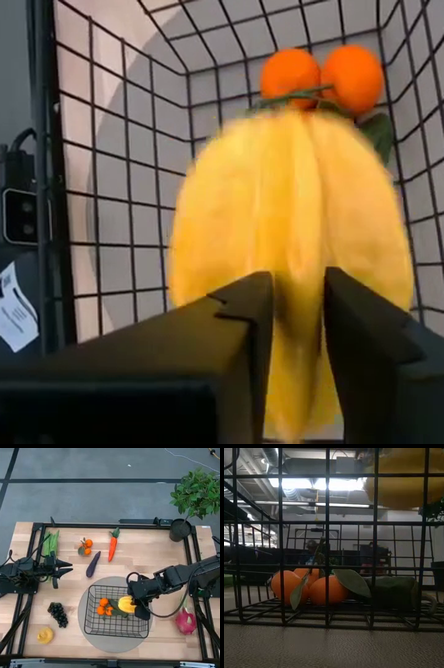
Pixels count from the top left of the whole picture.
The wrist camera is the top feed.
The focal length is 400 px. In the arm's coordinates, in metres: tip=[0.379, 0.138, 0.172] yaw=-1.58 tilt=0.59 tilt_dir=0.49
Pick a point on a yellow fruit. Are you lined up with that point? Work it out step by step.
Yellow fruit: pixel (289, 278)
Going straight down, the gripper lands at: (294, 289)
Error right in the image: about 0.001 m
Error up in the image: about 0.004 m
Image right, in the arm's axes = (cos(yaw), sin(yaw)) = (cos(-1.58), sin(-1.58)) = (-0.009, -1.000)
Image up, in the arm's axes = (-sin(yaw), cos(yaw)) = (1.000, -0.009)
Move = error right * image right + error up * image up = 0.001 * (-0.009, -1.000) + 0.004 * (1.000, -0.009) = (0.004, -0.001) m
New position = tip + move = (0.379, 0.138) + (0.004, -0.001) = (0.383, 0.137) m
Distance to move = sqrt(0.004^2 + (-0.001)^2) = 0.004 m
Lined up (within 0.02 m)? 0.004 < 0.02, so yes
